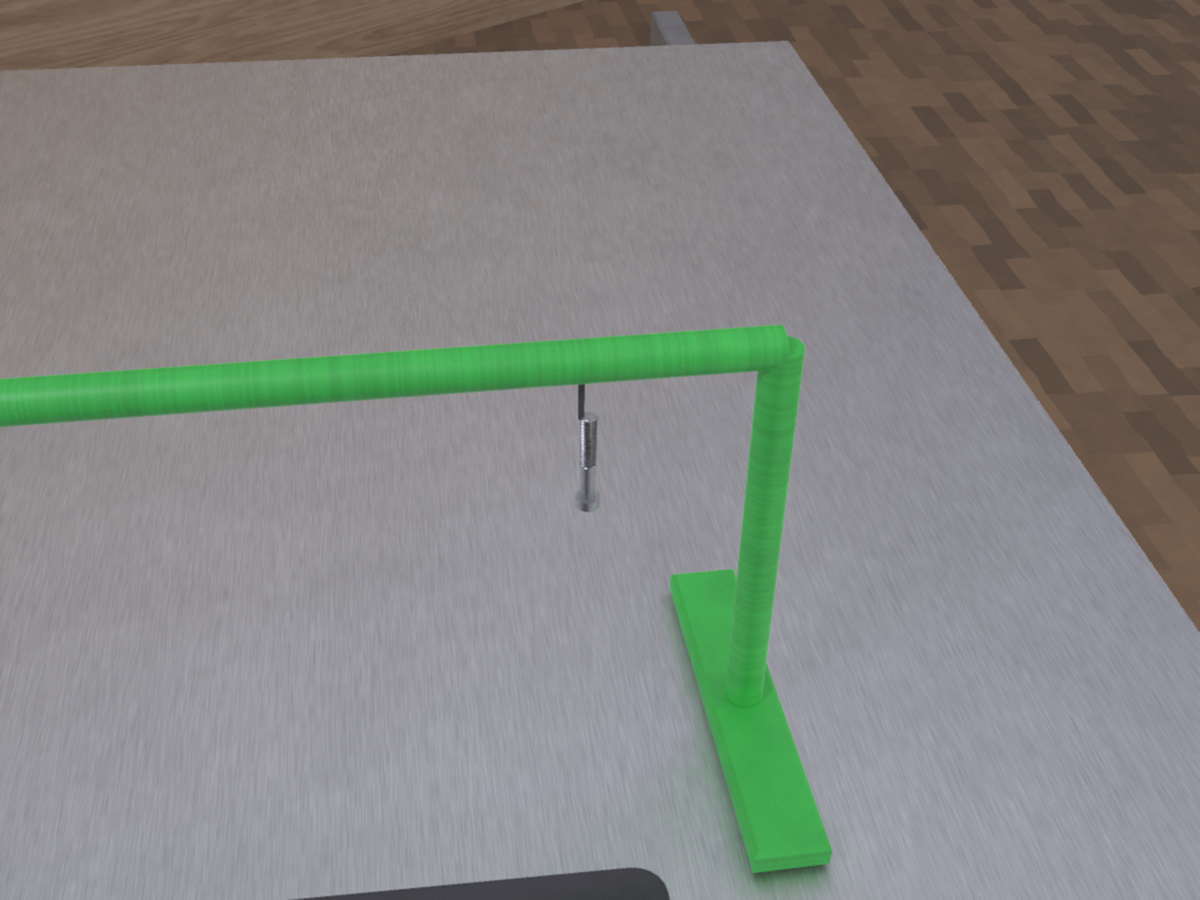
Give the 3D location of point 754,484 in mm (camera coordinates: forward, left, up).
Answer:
(516, -56, -13)

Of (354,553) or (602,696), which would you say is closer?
(602,696)

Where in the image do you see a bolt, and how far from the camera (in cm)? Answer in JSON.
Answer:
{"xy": [588, 455], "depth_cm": 49.9}

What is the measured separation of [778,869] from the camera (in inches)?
20.95

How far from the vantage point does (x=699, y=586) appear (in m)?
0.644

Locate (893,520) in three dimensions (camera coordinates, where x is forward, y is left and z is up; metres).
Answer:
(0.703, -0.146, -0.035)

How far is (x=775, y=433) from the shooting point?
0.500 m

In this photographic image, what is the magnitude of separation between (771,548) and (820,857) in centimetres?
11.8

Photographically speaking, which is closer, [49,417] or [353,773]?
[49,417]

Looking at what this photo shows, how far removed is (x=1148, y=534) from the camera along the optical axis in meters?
2.130

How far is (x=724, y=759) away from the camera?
56.6 cm

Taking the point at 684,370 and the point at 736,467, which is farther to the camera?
the point at 736,467

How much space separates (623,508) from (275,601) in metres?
0.176

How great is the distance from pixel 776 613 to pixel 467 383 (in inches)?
9.45

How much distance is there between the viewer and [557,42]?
370.6 centimetres

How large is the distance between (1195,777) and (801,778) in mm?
164

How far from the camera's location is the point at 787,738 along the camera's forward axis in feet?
1.875

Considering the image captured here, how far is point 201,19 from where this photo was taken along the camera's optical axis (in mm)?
3231
